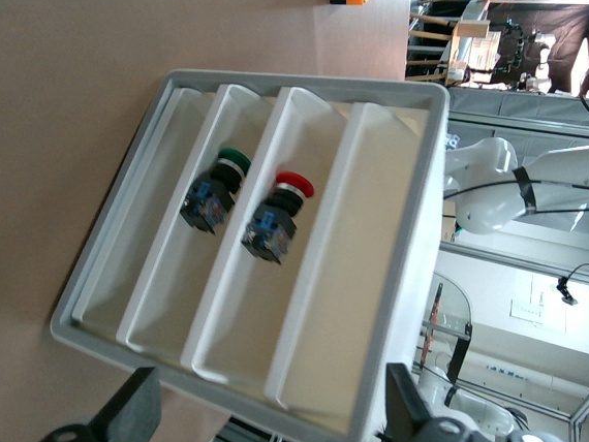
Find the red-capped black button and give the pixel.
<276, 213>

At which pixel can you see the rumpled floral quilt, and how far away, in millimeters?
Not in frame

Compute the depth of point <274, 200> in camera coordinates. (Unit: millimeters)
~345 mm

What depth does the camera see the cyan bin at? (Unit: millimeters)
Not visible

